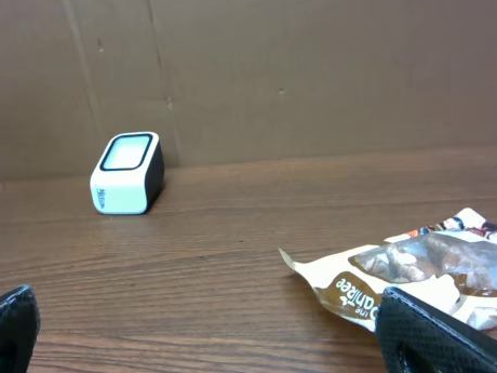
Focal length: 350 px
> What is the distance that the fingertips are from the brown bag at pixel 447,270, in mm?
281 mm
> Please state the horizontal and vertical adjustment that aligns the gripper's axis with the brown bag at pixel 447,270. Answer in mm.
right by 200 mm and down by 119 mm
